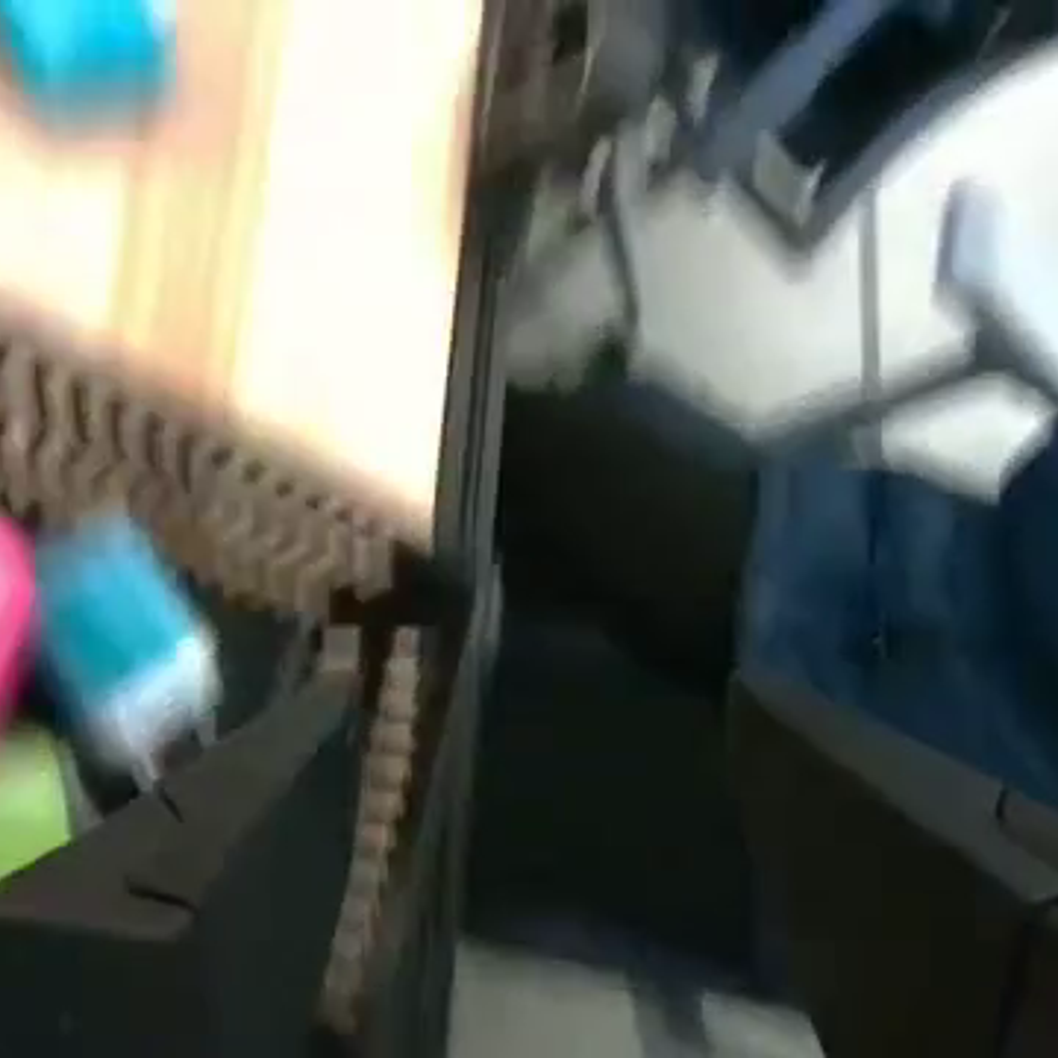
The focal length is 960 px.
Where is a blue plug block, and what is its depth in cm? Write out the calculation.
Position in the image: (89, 45)
Edges: (13, 58), (171, 58)
Size in the image = 171 - 13 = 158 px
Physical size: about 3.5 cm
Depth = focal length * physical size / size in the image = 960 * 3.5 / 158 = 21.3 cm
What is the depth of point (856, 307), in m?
2.038
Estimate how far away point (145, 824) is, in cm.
6.8
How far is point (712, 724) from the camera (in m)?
0.619
